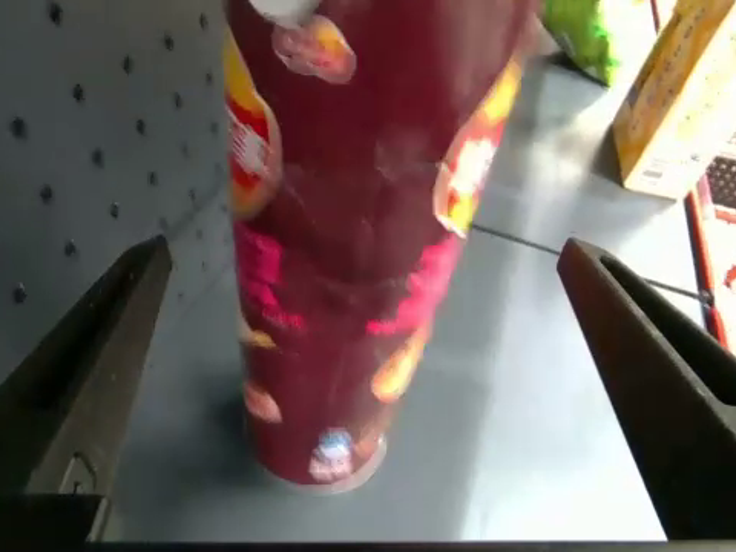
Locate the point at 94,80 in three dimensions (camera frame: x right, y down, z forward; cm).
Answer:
(-9.1, -6.5, 15.8)

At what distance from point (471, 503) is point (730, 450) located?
0.154 m

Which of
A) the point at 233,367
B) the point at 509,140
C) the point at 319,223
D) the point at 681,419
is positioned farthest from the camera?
the point at 509,140

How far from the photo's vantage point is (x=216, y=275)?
0.921ft

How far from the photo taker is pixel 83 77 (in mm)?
154

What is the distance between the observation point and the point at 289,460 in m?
0.190

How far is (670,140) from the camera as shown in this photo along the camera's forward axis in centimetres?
38.3

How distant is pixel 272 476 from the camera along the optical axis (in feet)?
0.670

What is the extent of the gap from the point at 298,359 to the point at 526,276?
213 mm

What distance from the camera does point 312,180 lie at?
108mm

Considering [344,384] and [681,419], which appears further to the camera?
[344,384]

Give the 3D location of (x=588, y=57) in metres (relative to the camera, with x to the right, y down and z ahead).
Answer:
(0.228, -0.228, 0.544)

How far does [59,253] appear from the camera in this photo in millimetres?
166

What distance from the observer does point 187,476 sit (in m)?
0.197

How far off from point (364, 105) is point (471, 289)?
0.727ft

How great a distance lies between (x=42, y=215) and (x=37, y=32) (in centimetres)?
5.5

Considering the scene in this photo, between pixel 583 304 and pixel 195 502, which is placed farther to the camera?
pixel 195 502

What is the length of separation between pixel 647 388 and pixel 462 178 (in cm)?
5.6

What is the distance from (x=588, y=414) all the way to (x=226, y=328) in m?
0.190

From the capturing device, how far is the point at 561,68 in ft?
1.836

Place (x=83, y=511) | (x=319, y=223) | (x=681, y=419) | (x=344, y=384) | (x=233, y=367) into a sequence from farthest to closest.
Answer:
(x=233, y=367) > (x=344, y=384) > (x=319, y=223) > (x=681, y=419) > (x=83, y=511)

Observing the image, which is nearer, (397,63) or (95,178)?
(397,63)

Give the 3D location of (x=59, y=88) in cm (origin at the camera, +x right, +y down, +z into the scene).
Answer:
(-9.5, -5.8, 14.6)
